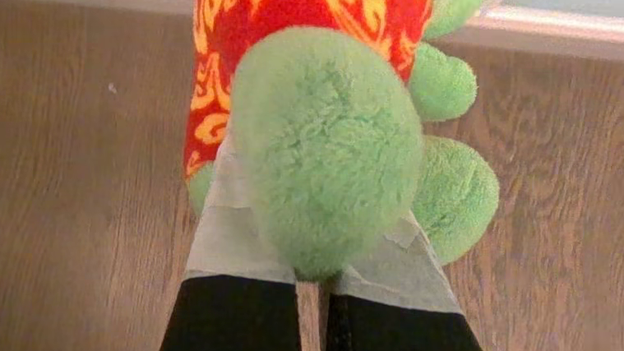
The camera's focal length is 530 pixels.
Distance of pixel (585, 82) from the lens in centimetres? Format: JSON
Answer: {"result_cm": 74.9}
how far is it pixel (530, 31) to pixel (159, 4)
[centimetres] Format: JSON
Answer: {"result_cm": 46.8}
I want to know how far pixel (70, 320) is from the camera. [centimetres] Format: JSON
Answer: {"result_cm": 60.2}
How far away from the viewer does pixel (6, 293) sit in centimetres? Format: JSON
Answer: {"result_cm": 59.3}
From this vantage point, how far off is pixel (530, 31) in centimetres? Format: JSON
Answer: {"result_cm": 68.6}
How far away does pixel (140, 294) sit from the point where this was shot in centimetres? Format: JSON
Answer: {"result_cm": 61.9}
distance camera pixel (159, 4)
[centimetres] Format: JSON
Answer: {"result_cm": 64.6}
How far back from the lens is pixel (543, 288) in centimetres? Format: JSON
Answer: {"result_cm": 70.8}
